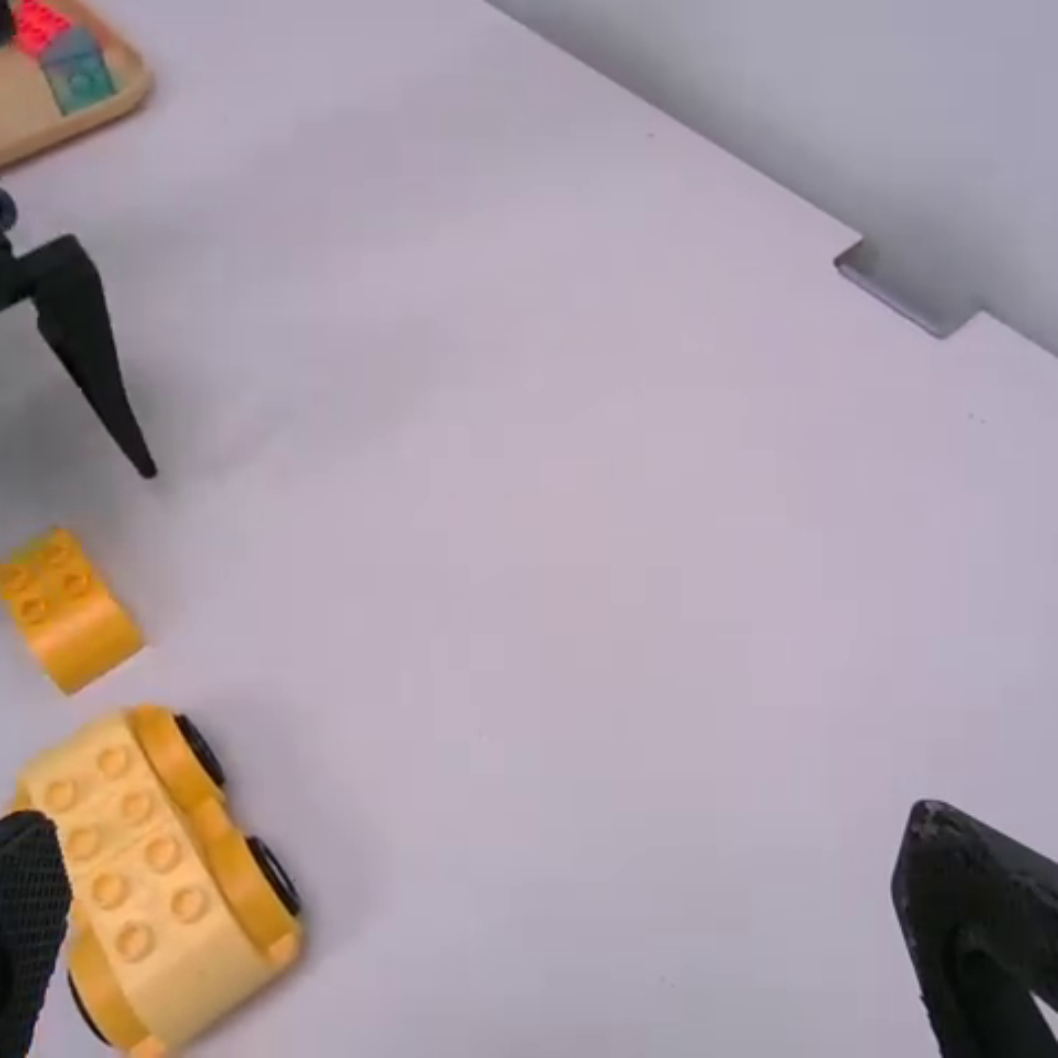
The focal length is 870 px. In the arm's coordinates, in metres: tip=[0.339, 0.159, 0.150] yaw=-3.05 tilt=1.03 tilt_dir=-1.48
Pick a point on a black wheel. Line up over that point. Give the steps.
Black wheel: at (276, 876)
Where the gripper would land: (483, 1004)
Error right in the image ≈ -0.061 m
Error up in the image ≈ 0.033 m
Image right, in the arm's axes = (cos(yaw), sin(yaw)) = (cos(-3.05), sin(-3.05)) = (-0.996, -0.091)
Image up, in the arm's axes = (-sin(yaw), cos(yaw)) = (0.091, -0.996)
Move = error right × image right + error up × image up = -0.061 × (-0.996, -0.091) + 0.033 × (0.091, -0.996) = (0.064, -0.027) m
Goal = tip + move = (0.339, 0.159) + (0.064, -0.027) = (0.403, 0.132) m
Distance to move = √(0.064² + (-0.027)²) = 0.069 m
Already lined up (within 0.02 m)? 0.069 ≥ 0.02, so no
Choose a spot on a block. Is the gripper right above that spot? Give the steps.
Block: at (80, 633)
Where the gripper would land: (483, 1004)
Error right in the image ≈ -0.137 m
Error up in the image ≈ 0.112 m
Image right, in the arm's axes = (cos(yaw), sin(yaw)) = (cos(-3.05), sin(-3.05)) = (-0.996, -0.091)
Image up, in the arm's axes = (-sin(yaw), cos(yaw)) = (0.091, -0.996)
Move = error right × image right + error up × image up = -0.137 × (-0.996, -0.091) + 0.112 × (0.091, -0.996) = (0.147, -0.099) m
Goal = tip + move = (0.339, 0.159) + (0.147, -0.099) = (0.486, 0.060) m
Distance to move = √(0.147² + (-0.099)²) = 0.177 m
Lined up (within 0.02 m)? 0.177 ≥ 0.02, so no
